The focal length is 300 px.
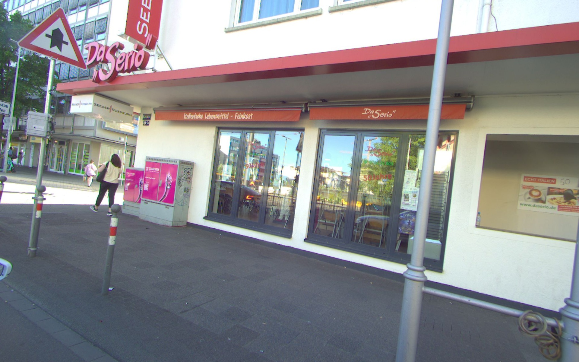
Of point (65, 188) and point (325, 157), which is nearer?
point (325, 157)

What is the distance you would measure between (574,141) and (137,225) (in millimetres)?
9624

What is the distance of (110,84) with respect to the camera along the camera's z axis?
7512 mm

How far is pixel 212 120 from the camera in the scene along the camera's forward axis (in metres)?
7.41

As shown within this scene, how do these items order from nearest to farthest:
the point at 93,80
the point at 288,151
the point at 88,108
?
1. the point at 93,80
2. the point at 88,108
3. the point at 288,151

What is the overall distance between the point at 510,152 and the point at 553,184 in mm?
964

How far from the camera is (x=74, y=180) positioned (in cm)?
2199

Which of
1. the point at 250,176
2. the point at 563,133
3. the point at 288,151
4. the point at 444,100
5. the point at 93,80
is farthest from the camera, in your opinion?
the point at 288,151

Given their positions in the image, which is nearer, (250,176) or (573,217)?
(573,217)

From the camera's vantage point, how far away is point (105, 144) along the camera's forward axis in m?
25.2

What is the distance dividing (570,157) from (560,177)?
1.38 ft

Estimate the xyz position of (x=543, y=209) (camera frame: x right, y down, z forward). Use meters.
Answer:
(5.18, 0.40, 6.11)

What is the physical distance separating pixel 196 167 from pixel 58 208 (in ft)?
14.2

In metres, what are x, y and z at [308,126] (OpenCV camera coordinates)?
(0.40, -1.33, 6.54)

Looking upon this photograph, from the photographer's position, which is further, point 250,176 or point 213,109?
point 250,176

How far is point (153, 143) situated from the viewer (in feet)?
30.1

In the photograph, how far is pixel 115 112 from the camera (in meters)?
8.99

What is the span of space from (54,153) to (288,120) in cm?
3112

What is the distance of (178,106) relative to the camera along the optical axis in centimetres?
871

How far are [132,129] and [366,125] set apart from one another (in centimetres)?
2606

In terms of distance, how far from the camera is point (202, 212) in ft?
26.1

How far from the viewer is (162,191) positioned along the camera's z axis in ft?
26.4

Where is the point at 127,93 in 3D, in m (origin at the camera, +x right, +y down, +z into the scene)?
(-4.45, -2.51, 8.12)
